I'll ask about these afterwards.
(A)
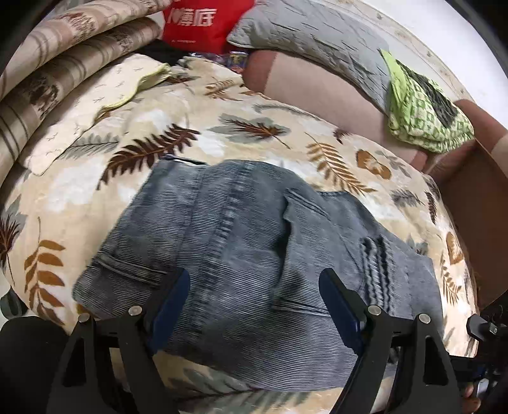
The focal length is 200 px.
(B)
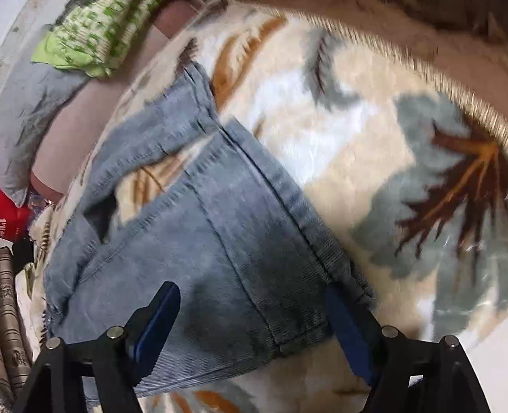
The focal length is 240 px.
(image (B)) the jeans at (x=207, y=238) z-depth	6.6 in
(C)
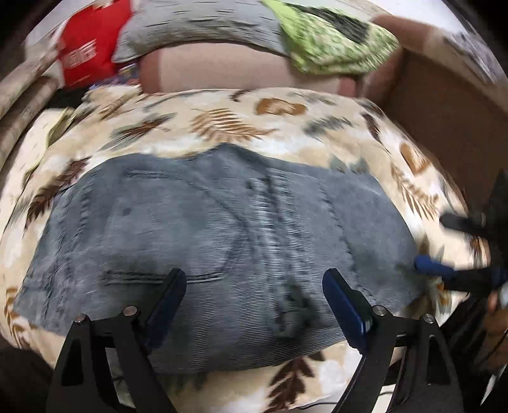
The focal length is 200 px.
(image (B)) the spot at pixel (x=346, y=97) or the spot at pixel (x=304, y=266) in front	the spot at pixel (x=304, y=266)
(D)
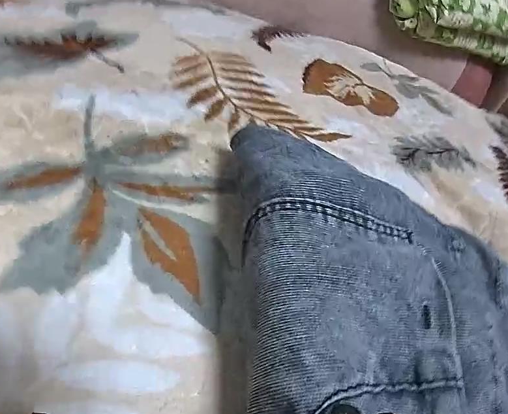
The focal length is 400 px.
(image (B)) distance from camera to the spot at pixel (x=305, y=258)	4.9 in
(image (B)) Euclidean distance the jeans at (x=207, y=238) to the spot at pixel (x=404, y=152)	5.6 in
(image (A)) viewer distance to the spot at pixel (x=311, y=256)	6.3 in
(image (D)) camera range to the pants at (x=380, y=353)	5.5 in
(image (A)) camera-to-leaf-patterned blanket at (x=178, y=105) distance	10.7 in
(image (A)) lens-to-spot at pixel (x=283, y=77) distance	19.6 in
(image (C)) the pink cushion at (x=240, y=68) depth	18.9 in
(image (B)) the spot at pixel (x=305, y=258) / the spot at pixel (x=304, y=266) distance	0.2 in
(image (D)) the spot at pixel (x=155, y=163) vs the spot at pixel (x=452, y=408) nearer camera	the spot at pixel (x=452, y=408)
